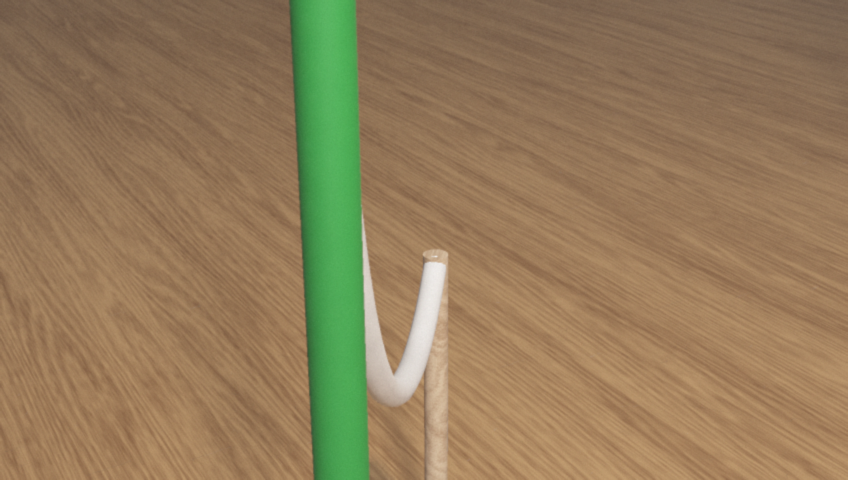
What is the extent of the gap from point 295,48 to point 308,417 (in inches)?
20.59

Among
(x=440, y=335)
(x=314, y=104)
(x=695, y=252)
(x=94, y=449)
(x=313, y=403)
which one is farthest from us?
(x=695, y=252)

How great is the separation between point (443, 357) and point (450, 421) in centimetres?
19.4

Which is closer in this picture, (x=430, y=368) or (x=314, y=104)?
(x=314, y=104)

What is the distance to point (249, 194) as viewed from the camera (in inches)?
48.34

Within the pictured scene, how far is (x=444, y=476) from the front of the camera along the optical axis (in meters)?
0.662

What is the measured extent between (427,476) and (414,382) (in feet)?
0.527

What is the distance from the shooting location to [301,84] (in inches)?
13.14

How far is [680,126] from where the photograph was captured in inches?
56.46

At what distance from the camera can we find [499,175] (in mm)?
1276

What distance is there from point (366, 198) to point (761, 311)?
16.90 inches

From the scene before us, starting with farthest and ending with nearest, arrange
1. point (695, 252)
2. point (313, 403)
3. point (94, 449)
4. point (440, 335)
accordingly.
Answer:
point (695, 252)
point (94, 449)
point (440, 335)
point (313, 403)

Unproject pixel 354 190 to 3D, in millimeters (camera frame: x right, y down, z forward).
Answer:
(-21, -15, 348)

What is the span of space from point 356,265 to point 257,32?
1615 millimetres

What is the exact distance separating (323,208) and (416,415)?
19.50 inches

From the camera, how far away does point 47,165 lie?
4.320 feet

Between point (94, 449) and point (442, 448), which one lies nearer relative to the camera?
point (442, 448)

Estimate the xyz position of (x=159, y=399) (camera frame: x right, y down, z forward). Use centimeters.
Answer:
(-19.0, 11.4, 84.5)

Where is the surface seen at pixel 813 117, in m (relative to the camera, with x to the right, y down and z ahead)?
(0.484, -0.152, 1.465)

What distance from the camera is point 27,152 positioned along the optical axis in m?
1.359

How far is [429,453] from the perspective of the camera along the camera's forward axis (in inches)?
25.79

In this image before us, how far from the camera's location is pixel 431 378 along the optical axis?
0.636 metres

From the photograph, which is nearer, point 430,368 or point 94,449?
point 430,368
